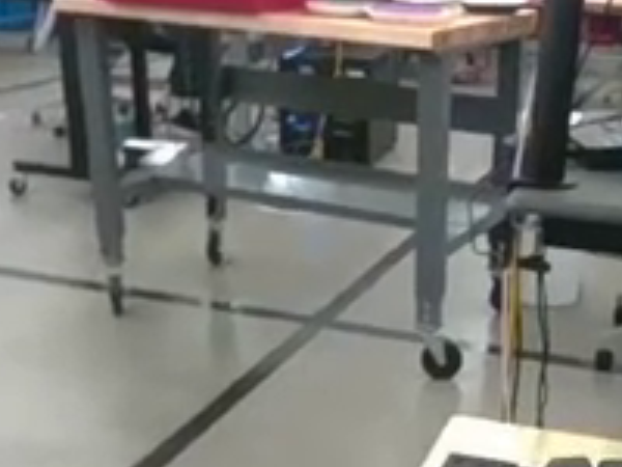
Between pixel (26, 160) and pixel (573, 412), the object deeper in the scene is pixel (26, 160).
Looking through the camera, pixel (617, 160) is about 1.25 m away.
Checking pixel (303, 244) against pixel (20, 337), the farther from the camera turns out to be pixel (303, 244).
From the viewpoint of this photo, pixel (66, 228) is 4.10 m away.
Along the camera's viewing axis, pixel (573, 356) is 2.96 m out.
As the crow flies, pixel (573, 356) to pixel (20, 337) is 1.65 m.
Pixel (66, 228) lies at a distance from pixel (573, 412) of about 2.24 m.
